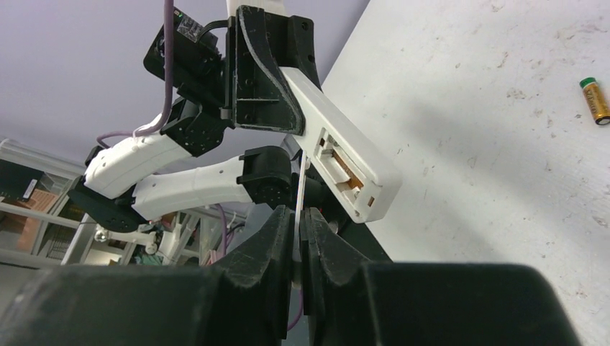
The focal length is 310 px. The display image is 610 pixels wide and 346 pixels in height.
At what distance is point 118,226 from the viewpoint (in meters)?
0.515

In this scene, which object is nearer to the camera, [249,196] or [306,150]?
[306,150]

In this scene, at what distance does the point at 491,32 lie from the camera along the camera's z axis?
0.370 m

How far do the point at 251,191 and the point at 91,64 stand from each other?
440 mm

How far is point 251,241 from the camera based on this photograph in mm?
96

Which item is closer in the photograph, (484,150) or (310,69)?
(310,69)

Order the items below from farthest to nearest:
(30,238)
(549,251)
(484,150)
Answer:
(30,238) > (484,150) > (549,251)

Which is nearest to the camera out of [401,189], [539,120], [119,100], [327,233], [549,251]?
[327,233]

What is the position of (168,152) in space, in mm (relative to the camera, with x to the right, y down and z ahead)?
(-180, -27, 418)

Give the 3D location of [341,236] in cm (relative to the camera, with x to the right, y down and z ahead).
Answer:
(5.9, 9.7, 48.1)

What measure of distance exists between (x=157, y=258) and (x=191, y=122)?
139.2 centimetres

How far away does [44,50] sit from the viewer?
0.585 metres

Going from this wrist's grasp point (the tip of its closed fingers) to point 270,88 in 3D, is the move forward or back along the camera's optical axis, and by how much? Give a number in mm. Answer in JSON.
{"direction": "forward", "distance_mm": 102}

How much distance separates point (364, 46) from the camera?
0.635 m

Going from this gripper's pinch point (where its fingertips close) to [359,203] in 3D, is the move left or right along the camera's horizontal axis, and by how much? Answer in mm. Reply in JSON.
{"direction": "right", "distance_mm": 35}

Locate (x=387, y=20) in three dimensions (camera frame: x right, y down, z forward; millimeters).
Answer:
(162, -290, 593)

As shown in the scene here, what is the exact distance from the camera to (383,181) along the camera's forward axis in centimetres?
16.0

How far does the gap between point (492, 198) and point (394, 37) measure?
0.362 m

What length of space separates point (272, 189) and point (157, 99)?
0.386m

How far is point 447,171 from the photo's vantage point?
356mm

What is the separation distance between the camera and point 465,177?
33.4 centimetres

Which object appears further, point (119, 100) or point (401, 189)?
point (119, 100)

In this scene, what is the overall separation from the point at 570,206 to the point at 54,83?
2.705ft

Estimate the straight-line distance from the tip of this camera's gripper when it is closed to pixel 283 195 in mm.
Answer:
335

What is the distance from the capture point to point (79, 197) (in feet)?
1.513

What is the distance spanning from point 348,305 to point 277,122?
0.210m

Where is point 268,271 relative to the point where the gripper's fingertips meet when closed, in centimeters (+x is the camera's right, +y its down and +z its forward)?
(-0.5, 0.5, -7.6)
